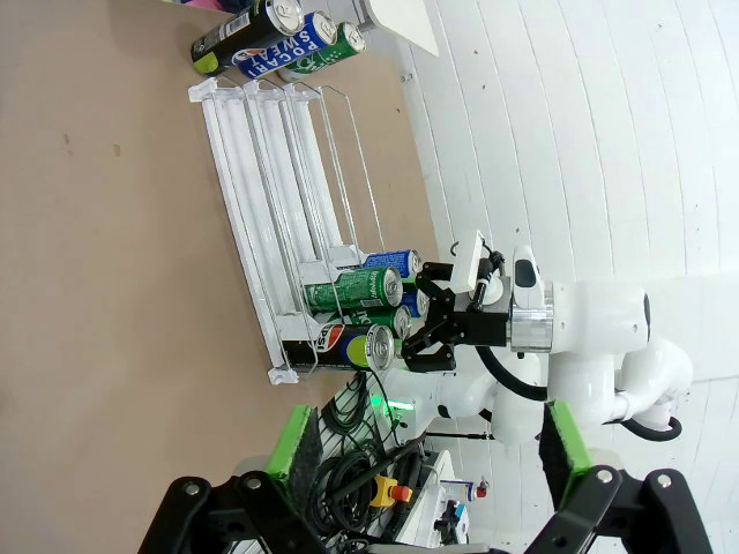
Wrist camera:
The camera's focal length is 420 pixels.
What's the straight distance from the blue-and-white can seen at (407,260) over to the green can seen at (375,287)?
[A] 8.9 centimetres
[B] 5.5 centimetres
[C] 3.4 centimetres
[D] 14.3 centimetres
-> A
Okay, and how long is the green can seen at (375,287)?
[A] 19.4 centimetres
[B] 12.9 centimetres
-> B
How wide does the green can seen at (375,287) measure?
[A] 4.6 centimetres
[B] 7.1 centimetres
-> A
